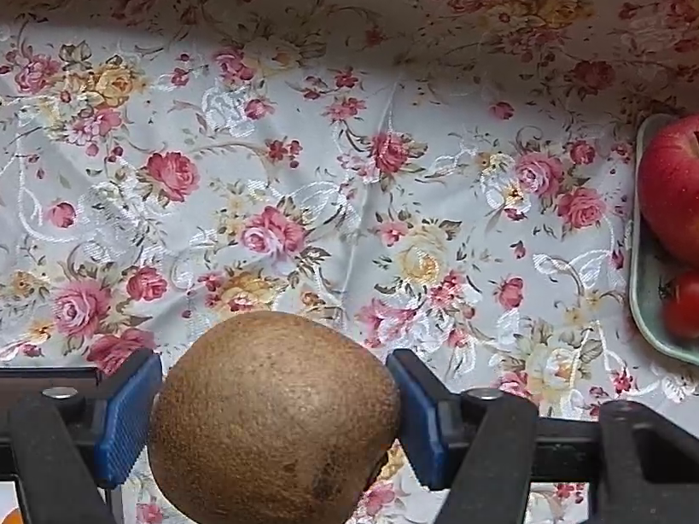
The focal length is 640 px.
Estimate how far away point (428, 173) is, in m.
0.299
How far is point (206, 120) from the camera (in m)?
0.300
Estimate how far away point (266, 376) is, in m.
0.116
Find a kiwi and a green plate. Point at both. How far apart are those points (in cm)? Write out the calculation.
Kiwi: at (273, 423), depth: about 11.1 cm
Green plate: at (653, 269), depth: about 28.2 cm
Gap in the image plane: about 19.1 cm
Depth gap = 28.2 - 11.1 = 17.1 cm
Straight-line distance = sqrt(gap in the image plane^2 + depth gap^2) = sqrt(19.1^2 + 17.1^2) = 25.6 cm
